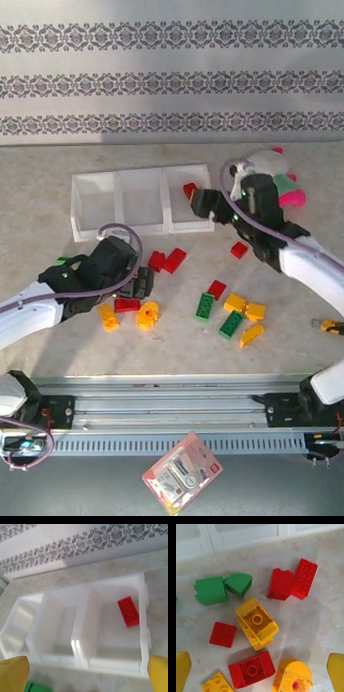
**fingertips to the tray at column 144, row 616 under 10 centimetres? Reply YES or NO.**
NO

